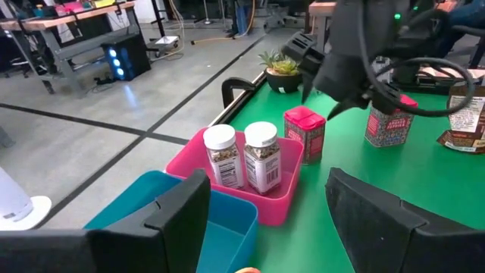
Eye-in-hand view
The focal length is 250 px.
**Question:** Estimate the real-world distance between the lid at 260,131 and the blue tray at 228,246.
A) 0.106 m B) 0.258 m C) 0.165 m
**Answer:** C

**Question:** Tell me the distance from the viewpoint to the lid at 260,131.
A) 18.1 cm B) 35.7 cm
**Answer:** B

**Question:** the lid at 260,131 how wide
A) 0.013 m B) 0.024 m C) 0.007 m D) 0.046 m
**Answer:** D

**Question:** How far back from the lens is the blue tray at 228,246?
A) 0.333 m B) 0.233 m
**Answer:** A

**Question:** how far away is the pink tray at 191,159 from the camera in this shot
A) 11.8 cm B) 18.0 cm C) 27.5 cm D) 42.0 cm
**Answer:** D

